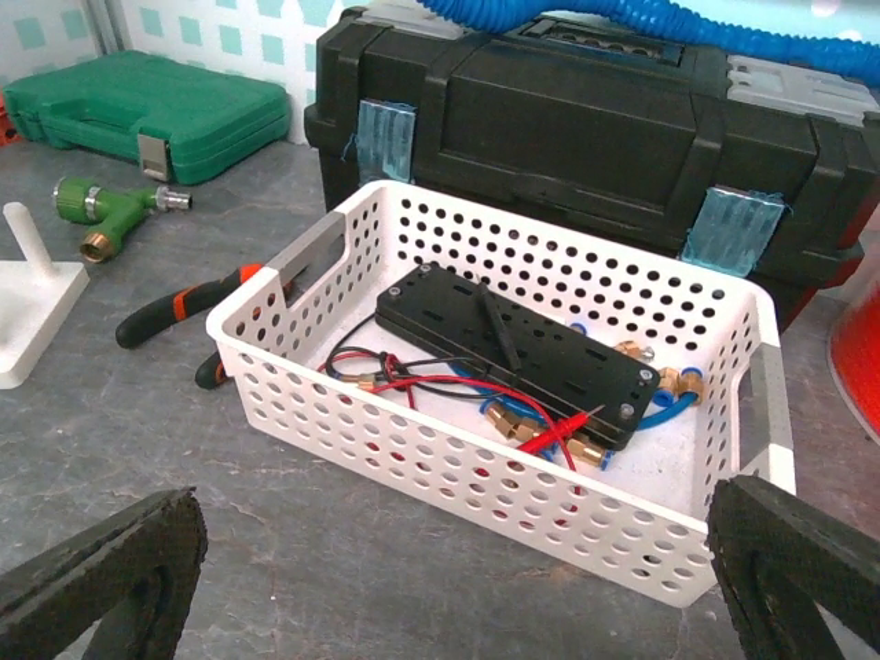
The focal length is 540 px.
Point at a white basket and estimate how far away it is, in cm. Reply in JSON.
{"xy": [630, 525], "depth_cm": 23.7}
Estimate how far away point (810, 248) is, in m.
0.335
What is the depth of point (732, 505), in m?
0.087
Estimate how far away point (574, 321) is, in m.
0.415
